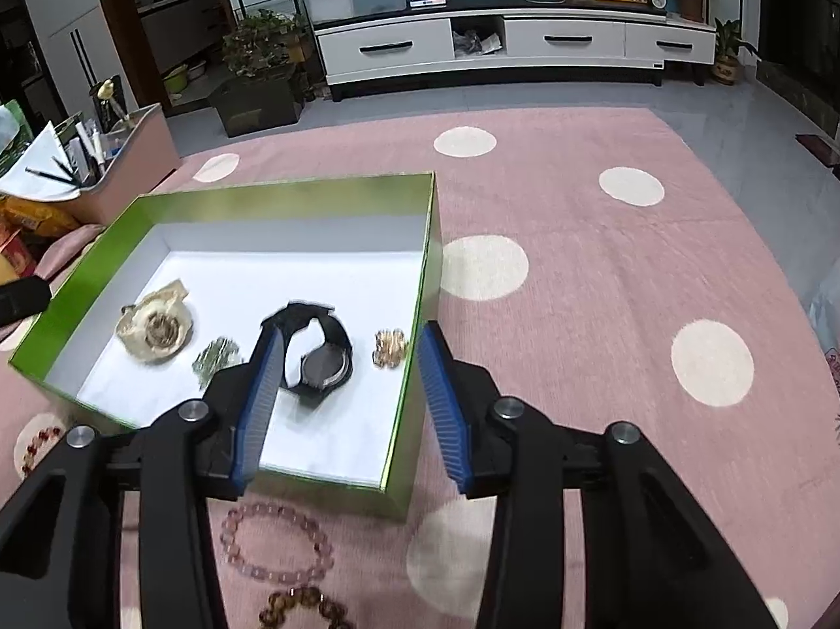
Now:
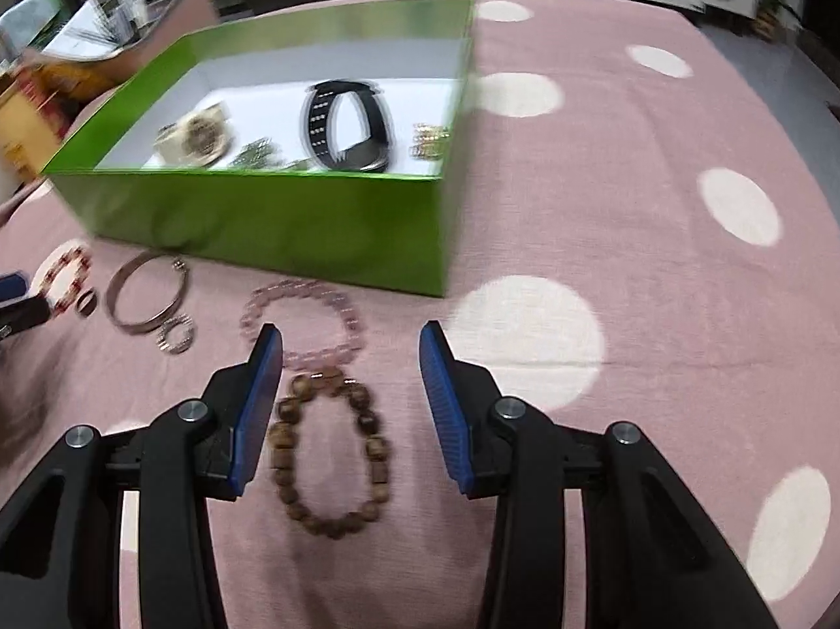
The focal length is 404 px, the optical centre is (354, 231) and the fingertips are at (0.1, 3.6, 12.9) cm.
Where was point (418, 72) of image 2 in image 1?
[381, 245]
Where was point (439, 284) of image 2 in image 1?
[399, 519]
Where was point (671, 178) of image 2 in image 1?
[642, 353]
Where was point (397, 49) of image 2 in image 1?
[360, 223]
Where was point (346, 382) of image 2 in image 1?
[319, 598]
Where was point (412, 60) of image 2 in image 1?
[375, 233]
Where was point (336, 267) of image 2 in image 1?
[303, 492]
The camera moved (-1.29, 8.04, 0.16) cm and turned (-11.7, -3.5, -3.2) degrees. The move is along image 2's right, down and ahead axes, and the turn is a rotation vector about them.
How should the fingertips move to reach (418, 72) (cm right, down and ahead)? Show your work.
Match in image 1: (381, 245)
Lens distortion: too large to triangulate
Estimated depth ~ 30.9 cm
Right of the camera ~ 5.3 cm
Down from the camera ~ -13.0 cm
Offset = (right, down, depth) - fingertips = (5.3, -13.0, 30.9) - (0.1, 3.6, 12.9) = (5.2, -16.6, 18.0) cm
Would the fingertips close on that exact spot? no
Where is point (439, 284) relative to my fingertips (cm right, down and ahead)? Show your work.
Match in image 1: (399, 519)
Lens distortion: too large to triangulate
Estimated depth ~ 17.5 cm
Right of the camera ~ 3.8 cm
Down from the camera ~ 2.4 cm
Offset = (right, down, depth) - fingertips = (3.8, 2.4, 17.5) - (0.1, 3.6, 12.9) = (3.7, -1.2, 4.6) cm
Would the fingertips close on that exact spot? no
